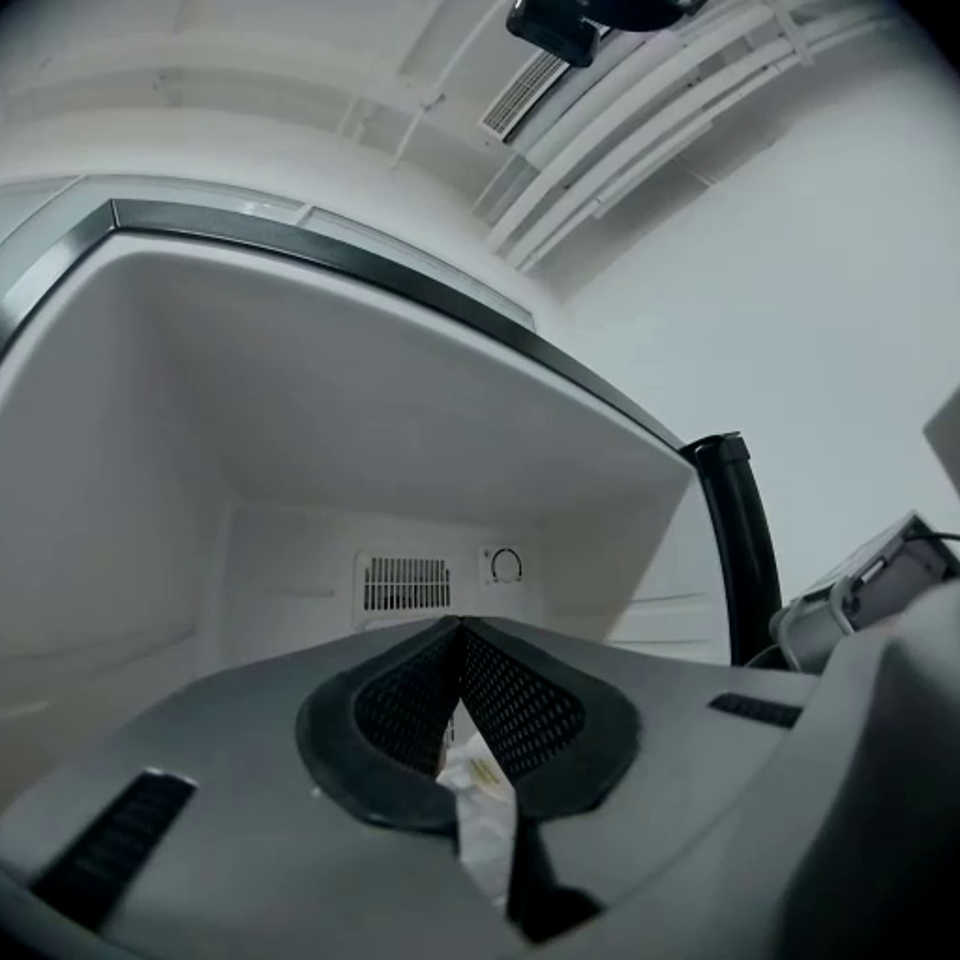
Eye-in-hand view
Tell me how far into the scene the vent grille sits, measured from the camera. Answer in millimeters. No need to be exact. Number only.
=> 257
Find the true width of the vent grille. Answer in millimeters. No need to be exact. Number only.
=> 50
Please report the distance between the lens and the dial. Answer in millimeters. No need to be exact. Number only.
=> 320
